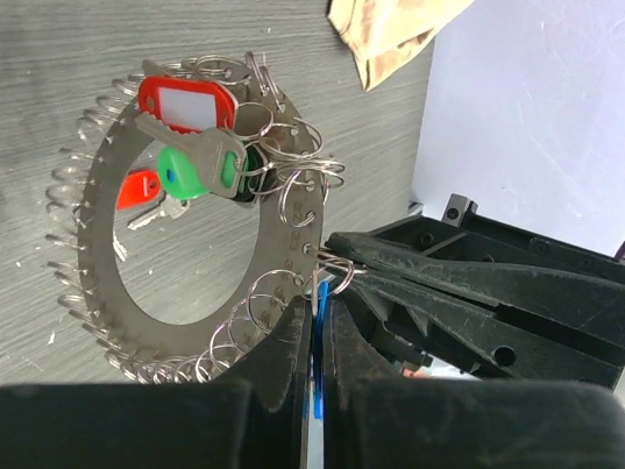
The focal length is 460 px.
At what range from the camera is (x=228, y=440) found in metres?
0.032

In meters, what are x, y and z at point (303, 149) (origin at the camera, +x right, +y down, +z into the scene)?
(-0.003, -0.030, 0.163)

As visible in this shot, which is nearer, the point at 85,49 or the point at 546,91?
the point at 85,49

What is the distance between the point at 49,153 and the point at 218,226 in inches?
6.10

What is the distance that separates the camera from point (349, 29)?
1.443ft

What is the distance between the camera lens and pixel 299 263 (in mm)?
160

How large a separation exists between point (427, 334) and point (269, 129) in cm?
12.0

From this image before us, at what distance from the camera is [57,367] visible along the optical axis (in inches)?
11.68

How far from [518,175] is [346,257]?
64.1 cm

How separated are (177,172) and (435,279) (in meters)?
0.102

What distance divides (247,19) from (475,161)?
1.666 feet

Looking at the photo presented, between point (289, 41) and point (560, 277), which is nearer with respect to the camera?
point (560, 277)

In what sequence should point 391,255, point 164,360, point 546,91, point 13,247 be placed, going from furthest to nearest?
1. point 546,91
2. point 13,247
3. point 164,360
4. point 391,255

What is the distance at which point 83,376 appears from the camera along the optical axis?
12.45 inches

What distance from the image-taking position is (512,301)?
6.80 inches

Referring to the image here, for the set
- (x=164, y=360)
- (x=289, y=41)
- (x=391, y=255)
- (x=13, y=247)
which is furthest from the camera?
(x=289, y=41)

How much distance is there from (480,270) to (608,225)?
0.622 meters

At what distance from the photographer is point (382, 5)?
439 mm

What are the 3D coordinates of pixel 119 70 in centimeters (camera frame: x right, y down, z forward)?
(-11.5, -9.8, 27.6)

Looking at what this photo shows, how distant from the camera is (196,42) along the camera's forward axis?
1.037ft

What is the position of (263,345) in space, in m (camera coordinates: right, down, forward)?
(-0.010, 0.024, 0.098)

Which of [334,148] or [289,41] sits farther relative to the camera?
[334,148]

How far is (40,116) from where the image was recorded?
0.246 m
